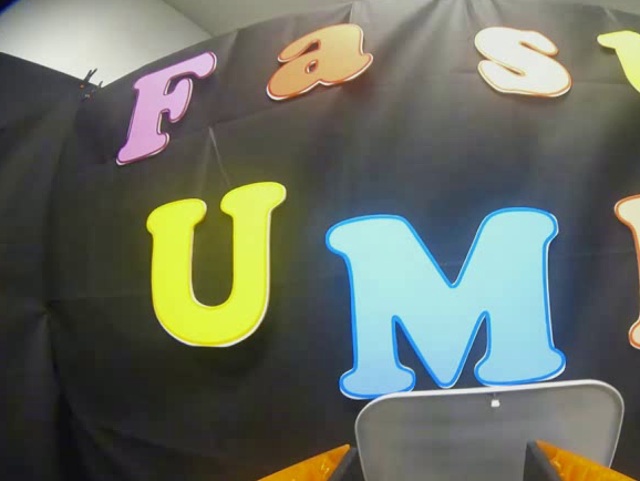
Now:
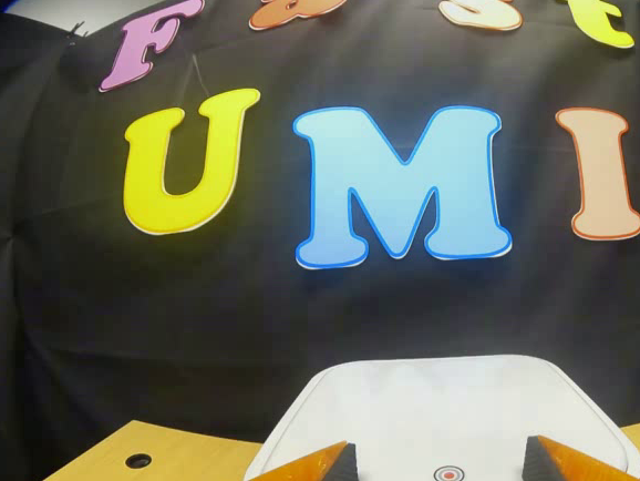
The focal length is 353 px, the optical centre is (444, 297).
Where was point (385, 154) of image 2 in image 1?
[431, 275]
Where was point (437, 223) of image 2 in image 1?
[488, 350]
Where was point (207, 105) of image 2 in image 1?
[229, 201]
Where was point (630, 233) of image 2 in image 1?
out of view
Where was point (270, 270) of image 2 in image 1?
[313, 391]
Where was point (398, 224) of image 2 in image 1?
[446, 353]
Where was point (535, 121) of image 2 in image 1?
[592, 215]
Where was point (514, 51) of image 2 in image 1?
[566, 123]
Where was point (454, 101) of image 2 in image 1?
[504, 198]
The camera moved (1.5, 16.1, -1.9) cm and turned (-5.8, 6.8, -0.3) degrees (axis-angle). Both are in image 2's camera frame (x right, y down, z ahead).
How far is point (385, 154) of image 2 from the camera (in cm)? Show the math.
In image 1: (431, 275)
Lens distortion: too large to triangulate
Depth ≈ 50.9 cm
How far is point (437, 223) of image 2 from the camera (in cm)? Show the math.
In image 1: (488, 350)
Lens distortion: too large to triangulate
Depth ≈ 53.8 cm
